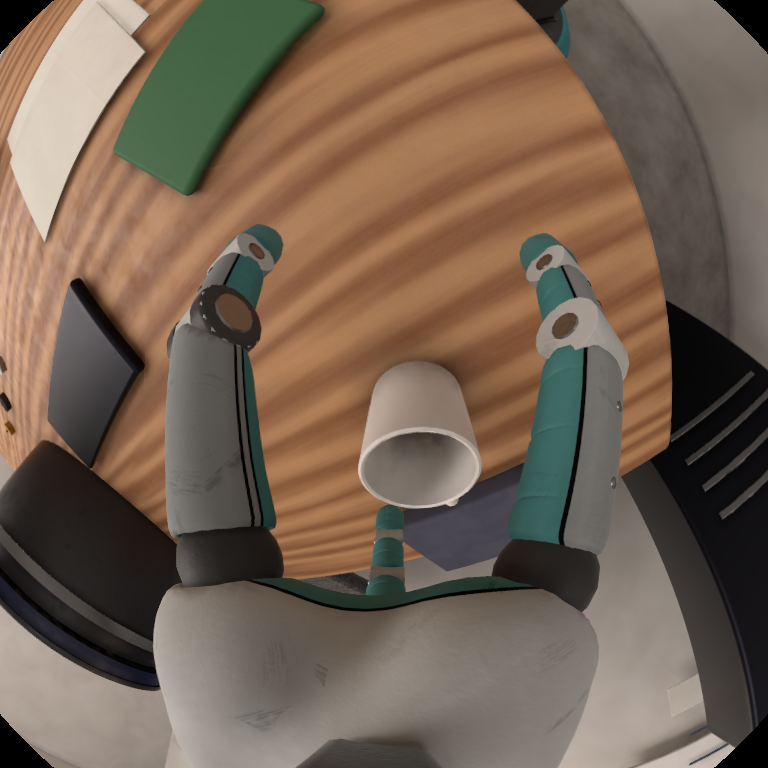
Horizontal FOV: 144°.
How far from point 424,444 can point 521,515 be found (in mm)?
254

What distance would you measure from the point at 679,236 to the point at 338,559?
1595 mm

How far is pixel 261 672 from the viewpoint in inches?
0.87

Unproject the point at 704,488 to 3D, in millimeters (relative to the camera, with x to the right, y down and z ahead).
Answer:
(753, 246, 399)

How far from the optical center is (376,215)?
8.12 inches

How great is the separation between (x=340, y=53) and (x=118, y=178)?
243mm

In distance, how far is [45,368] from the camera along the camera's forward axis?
12.34 inches

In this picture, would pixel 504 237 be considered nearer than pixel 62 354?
Yes

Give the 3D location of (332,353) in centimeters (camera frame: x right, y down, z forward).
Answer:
(-4.7, -2.8, 27.3)

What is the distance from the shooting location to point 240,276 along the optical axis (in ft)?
0.229

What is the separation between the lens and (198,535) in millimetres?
36

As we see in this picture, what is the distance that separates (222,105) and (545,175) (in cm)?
25.7

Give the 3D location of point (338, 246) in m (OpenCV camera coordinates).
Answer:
(-0.036, -0.108, 0.221)

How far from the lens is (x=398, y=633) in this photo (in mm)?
28

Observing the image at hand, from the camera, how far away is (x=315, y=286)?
239 mm

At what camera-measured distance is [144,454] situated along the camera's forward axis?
39.1 cm

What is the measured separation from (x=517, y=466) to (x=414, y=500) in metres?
0.165

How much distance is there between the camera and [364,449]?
0.206m

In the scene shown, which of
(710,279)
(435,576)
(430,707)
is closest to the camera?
(430,707)

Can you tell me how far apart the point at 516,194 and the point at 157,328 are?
0.367 meters

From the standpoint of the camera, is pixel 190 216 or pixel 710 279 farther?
pixel 710 279

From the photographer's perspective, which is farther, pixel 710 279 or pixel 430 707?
pixel 710 279

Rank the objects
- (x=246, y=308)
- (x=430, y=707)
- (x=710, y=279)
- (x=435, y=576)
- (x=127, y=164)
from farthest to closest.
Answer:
(x=435, y=576)
(x=710, y=279)
(x=127, y=164)
(x=246, y=308)
(x=430, y=707)
